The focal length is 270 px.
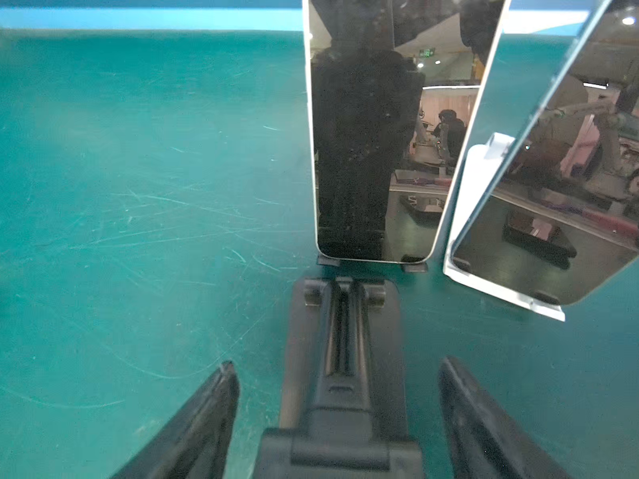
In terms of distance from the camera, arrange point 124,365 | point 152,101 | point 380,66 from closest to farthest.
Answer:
point 380,66 → point 124,365 → point 152,101

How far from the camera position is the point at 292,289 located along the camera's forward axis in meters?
0.187

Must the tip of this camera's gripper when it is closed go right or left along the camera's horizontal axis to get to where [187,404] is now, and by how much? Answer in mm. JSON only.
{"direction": "left", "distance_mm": 38}

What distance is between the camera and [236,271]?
0.197 metres

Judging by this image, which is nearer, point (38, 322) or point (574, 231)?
point (574, 231)

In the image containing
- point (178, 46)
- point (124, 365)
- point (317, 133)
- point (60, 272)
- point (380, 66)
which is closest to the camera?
point (380, 66)

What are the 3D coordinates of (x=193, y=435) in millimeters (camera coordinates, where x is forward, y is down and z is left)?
(72, 46, 31)

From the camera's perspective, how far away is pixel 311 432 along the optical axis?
0.087 meters

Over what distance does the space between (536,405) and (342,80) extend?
0.634ft

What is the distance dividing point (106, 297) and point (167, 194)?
0.267 ft

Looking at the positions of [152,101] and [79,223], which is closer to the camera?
[79,223]

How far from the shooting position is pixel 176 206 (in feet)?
0.721

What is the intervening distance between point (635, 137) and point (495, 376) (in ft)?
0.430

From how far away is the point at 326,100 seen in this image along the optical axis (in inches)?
4.34

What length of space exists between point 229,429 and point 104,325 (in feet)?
0.491

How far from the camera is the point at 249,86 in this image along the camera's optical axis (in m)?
0.264

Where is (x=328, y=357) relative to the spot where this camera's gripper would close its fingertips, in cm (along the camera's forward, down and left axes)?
(1.7, 0.1, -0.1)

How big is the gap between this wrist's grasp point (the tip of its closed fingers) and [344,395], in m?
0.009

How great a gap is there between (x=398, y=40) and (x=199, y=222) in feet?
0.589

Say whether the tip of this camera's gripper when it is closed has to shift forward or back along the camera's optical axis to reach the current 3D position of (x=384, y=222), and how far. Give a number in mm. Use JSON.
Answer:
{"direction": "forward", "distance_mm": 52}

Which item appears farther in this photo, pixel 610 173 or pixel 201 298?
pixel 201 298

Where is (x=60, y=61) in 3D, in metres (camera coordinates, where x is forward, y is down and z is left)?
(0.300, -0.185, 0.287)

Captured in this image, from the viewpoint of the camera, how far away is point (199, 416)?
7.4 centimetres

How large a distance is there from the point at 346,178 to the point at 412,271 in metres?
0.074

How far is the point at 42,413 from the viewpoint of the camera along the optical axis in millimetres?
176

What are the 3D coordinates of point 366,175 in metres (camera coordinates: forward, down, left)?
(0.131, -0.030, -0.023)

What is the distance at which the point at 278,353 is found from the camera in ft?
0.576
